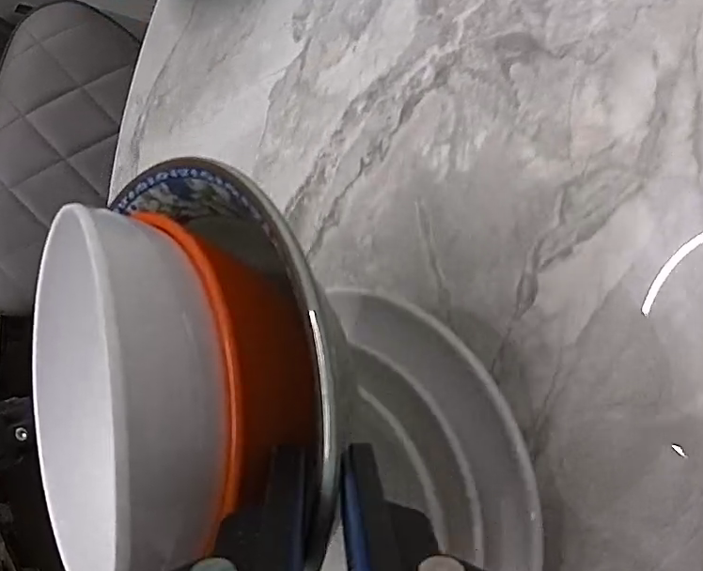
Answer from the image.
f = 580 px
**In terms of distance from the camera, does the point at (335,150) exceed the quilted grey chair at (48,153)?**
No.

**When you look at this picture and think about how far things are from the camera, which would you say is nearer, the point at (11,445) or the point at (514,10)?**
The point at (11,445) is nearer.

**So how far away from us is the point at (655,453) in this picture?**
Close to 17.2 centimeters.

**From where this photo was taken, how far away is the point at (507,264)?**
Around 22.6 centimeters.

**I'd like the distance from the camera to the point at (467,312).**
Maybe 23.8 centimeters.

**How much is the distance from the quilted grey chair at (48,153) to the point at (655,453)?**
Roughly 82.5 centimeters in a straight line.

